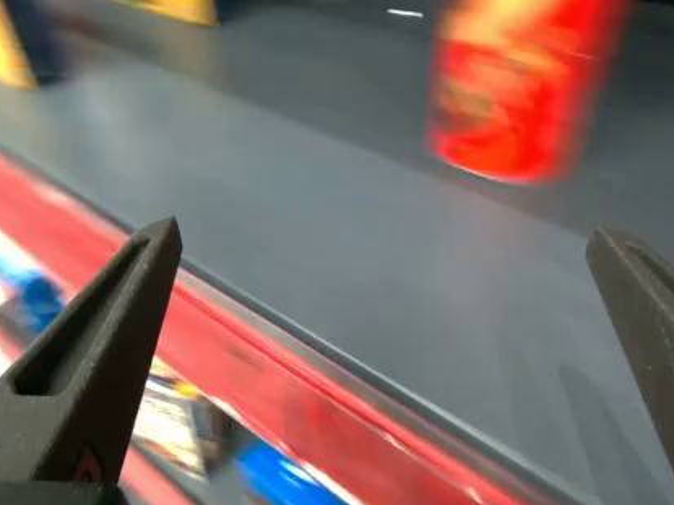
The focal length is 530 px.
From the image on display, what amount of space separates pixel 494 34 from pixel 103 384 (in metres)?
0.226

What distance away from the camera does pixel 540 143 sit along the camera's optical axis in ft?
0.897

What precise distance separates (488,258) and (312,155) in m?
0.129

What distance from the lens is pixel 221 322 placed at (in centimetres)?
22.7

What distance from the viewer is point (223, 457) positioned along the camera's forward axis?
1.886 ft

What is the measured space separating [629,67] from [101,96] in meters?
0.378

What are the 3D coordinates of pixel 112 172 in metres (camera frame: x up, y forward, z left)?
(0.047, 0.319, 0.133)

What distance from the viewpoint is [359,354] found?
213 mm

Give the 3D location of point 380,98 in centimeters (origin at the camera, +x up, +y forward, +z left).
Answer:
(10.7, 36.5, -3.1)

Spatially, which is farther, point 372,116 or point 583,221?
point 372,116

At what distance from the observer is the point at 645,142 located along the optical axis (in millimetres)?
310

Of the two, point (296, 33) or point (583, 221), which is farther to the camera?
point (296, 33)

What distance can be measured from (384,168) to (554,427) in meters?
0.170

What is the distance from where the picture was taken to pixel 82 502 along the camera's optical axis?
0.203 ft

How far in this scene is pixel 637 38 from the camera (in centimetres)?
35.1

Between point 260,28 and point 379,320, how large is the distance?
0.346 meters

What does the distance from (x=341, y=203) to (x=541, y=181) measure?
11.0cm

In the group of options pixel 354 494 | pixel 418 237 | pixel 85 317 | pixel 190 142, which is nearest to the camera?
pixel 85 317

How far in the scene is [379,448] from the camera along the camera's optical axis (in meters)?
0.196

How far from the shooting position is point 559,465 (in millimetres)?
177

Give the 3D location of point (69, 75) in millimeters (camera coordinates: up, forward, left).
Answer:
(138, 418, 209)

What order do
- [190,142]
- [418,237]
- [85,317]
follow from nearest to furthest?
[85,317] → [418,237] → [190,142]

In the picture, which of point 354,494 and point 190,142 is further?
point 190,142
